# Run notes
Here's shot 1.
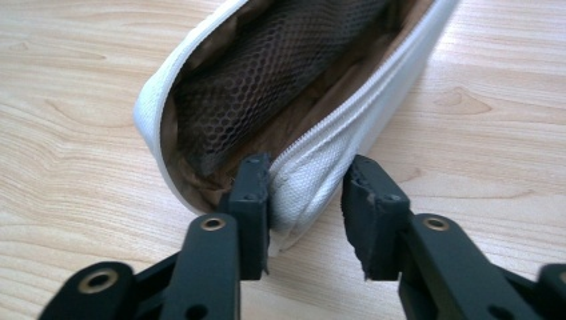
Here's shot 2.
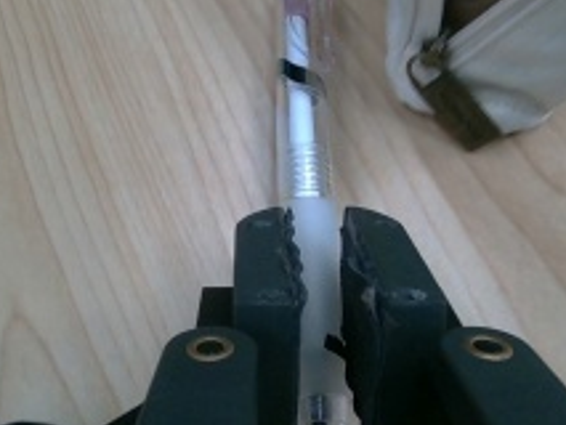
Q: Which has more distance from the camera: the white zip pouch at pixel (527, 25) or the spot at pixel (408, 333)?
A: white zip pouch at pixel (527, 25)
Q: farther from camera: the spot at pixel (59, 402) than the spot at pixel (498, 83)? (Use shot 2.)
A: nope
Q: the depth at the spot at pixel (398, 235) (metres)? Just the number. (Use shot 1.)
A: 0.075
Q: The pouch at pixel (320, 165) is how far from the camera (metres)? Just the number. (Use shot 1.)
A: 0.089
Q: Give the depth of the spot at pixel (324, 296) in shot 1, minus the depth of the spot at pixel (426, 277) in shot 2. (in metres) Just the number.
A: 0.080
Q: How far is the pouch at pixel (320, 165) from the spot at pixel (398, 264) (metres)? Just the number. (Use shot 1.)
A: 0.034
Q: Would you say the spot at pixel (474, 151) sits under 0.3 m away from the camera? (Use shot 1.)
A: yep
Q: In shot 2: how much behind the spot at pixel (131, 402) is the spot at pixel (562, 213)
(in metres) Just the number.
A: 0.027
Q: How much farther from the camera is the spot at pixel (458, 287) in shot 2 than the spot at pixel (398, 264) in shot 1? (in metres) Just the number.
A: 0.052
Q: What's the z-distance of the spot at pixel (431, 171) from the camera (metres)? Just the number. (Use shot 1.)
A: 0.188
